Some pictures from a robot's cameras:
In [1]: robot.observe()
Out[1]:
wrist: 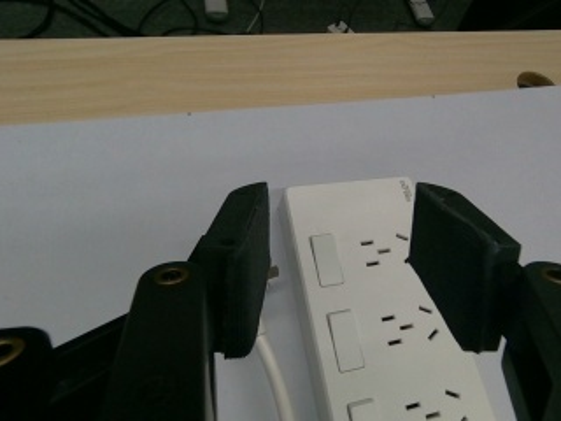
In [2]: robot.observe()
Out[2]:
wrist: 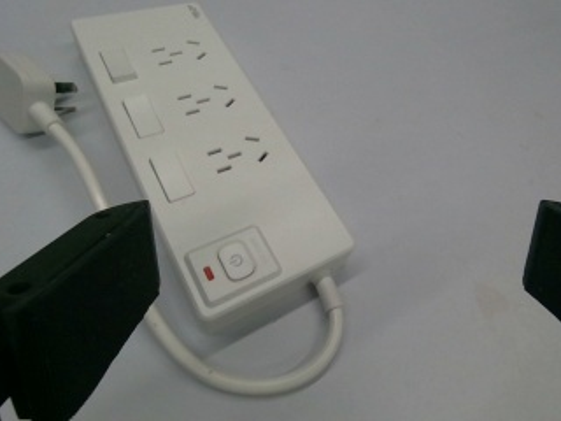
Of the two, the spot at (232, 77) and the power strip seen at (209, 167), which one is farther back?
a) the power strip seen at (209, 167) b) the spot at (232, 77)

b

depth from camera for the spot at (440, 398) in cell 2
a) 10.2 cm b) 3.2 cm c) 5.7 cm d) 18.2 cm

d

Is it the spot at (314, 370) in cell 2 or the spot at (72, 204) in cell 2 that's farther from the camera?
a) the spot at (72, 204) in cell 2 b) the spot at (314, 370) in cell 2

a

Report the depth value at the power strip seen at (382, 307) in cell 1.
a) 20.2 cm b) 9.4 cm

a

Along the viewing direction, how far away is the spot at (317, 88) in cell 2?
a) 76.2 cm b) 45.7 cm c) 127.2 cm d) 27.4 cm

d

